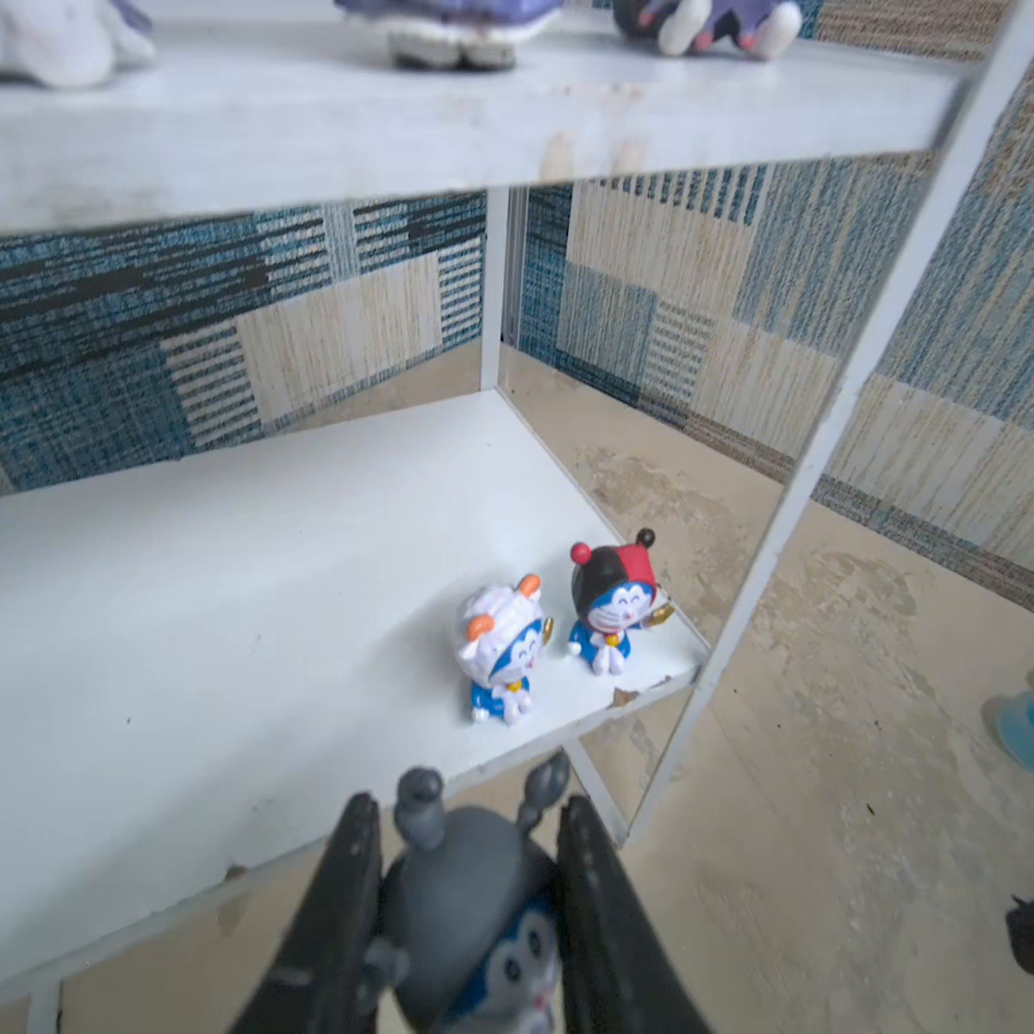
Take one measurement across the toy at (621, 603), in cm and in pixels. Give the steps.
True span ≈ 3.0 cm
Endpoints: (577, 613), (663, 594)
Span in pixels = √((663 − 577)² + (613 − 594)²) = 88 px
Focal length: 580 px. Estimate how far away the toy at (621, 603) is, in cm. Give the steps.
Distance = focal length × true span ÷ span in pixels = 580 × 3.0 ÷ 88 = 19.8 cm
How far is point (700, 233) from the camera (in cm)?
58.1
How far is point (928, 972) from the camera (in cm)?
28.8
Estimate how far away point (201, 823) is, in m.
0.171
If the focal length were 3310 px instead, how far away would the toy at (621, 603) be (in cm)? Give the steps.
Distance = focal length × true span ÷ span in pixels = 3310 × 3.0 ÷ 88 = 112.8 cm
